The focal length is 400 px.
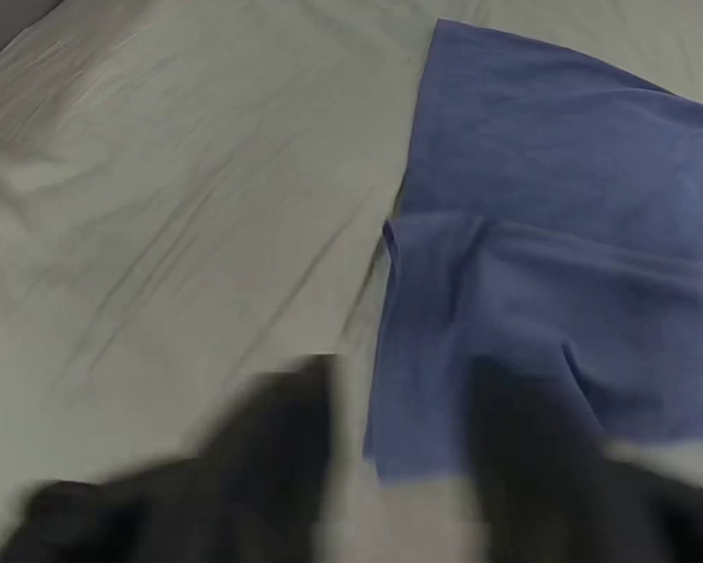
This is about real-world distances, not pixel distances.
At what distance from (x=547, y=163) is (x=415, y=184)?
0.326ft

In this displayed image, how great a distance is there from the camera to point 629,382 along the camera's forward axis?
0.527ft

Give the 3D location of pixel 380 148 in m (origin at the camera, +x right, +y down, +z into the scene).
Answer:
(0.018, -0.087, 0.253)

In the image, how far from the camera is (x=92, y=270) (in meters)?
0.216

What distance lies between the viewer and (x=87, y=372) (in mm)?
191

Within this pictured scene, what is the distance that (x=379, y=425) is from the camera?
18.5cm

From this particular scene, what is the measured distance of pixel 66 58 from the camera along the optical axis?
0.307 m

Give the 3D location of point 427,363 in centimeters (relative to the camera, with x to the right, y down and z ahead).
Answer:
(3.6, 4.2, 19.6)

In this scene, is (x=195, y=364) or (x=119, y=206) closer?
(x=195, y=364)

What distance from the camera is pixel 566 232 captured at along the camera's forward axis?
0.226m

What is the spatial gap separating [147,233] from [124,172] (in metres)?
0.058

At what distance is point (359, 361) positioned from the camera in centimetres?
19.8

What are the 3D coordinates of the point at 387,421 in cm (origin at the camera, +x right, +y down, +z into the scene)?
(1.5, 6.7, 18.6)

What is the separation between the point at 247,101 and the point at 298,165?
7.7cm

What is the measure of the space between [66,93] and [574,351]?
1.418 ft

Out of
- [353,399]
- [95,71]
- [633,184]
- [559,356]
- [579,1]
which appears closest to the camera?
[559,356]

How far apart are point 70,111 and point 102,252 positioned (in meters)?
0.159

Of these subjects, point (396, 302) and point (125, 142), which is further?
point (125, 142)

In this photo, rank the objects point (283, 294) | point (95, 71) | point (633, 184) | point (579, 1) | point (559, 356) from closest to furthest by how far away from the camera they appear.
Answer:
point (559, 356), point (283, 294), point (633, 184), point (95, 71), point (579, 1)

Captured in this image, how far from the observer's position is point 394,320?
0.205 m

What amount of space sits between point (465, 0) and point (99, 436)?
1.585 ft

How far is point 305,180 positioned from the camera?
242mm

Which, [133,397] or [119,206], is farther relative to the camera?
[119,206]
